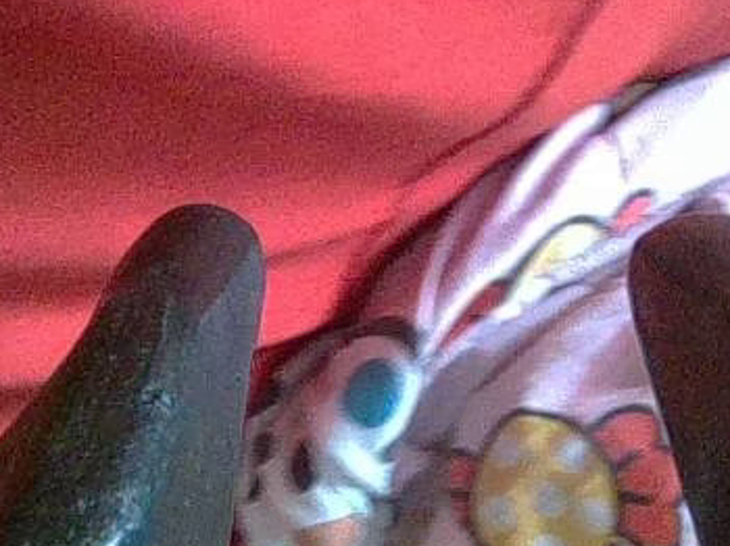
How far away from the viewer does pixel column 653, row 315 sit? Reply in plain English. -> Pixel column 653, row 315 lies at roughly 10.0 centimeters from the camera.
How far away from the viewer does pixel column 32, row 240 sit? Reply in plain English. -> Pixel column 32, row 240 lies at roughly 14.0 centimeters from the camera.
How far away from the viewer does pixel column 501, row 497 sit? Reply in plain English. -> Pixel column 501, row 497 lies at roughly 35.6 centimeters from the camera.
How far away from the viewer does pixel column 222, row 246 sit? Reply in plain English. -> Pixel column 222, row 246 lies at roughly 9.4 centimeters from the camera.
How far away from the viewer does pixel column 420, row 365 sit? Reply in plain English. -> Pixel column 420, row 365 lies at roughly 35.7 centimeters from the camera.
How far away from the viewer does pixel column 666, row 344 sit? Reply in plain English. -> Pixel column 666, row 344 lies at roughly 9.6 centimeters from the camera.
